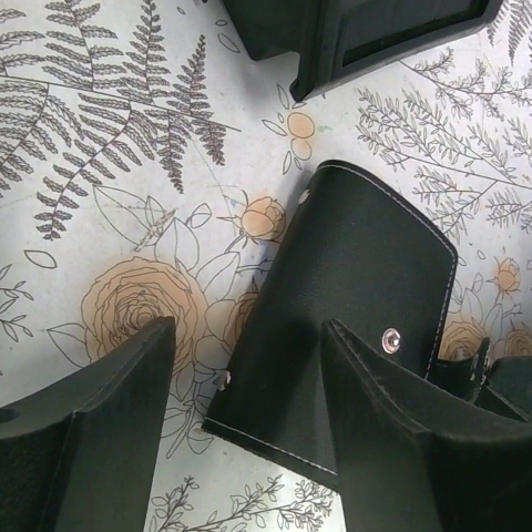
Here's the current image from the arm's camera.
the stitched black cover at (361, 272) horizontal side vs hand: right
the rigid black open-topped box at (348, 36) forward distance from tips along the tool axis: 0.077 m
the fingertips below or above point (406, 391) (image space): above
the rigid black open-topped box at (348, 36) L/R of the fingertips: right
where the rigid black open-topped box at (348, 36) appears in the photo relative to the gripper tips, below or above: above
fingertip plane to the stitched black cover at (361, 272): 0.025 m
